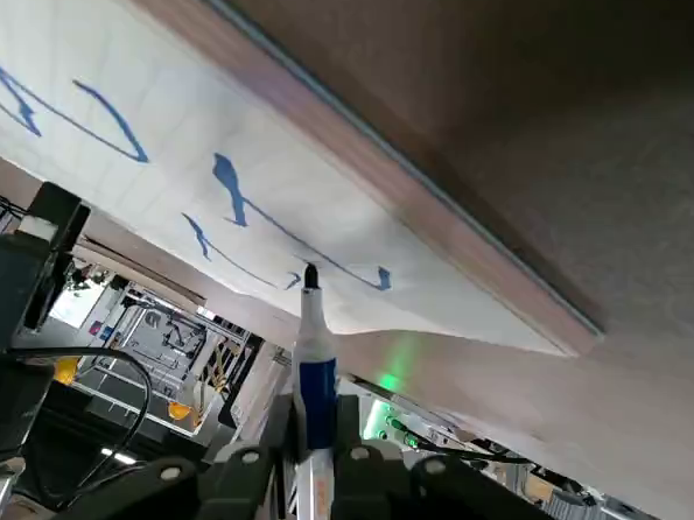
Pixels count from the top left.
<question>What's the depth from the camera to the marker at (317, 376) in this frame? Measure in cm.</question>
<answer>14 cm.</answer>
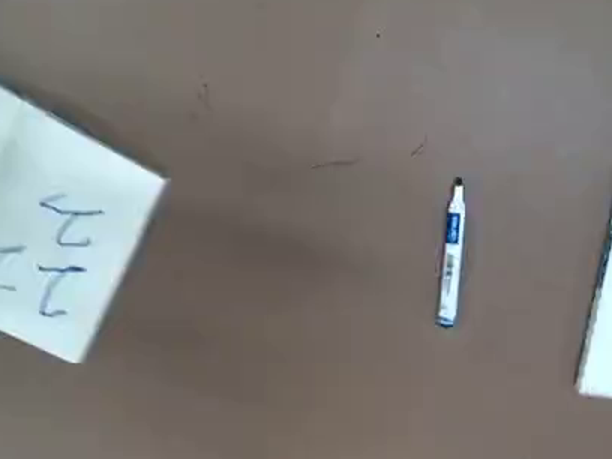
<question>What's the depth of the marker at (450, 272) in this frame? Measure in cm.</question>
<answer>51 cm.</answer>
